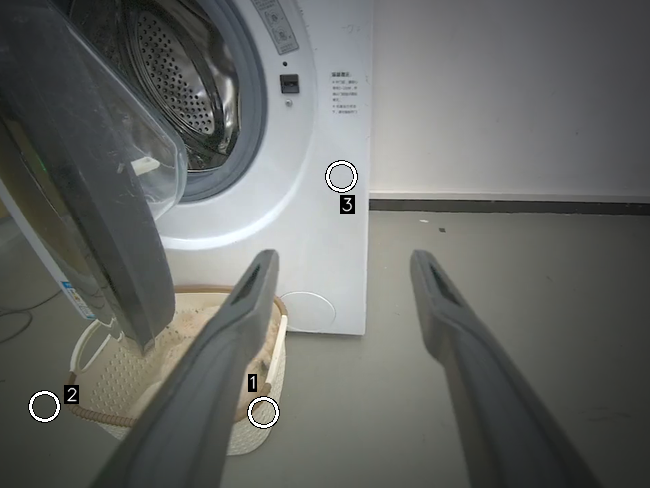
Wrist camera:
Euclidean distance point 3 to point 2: 676 mm
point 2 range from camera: 602 mm
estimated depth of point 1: 464 mm
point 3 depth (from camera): 447 mm
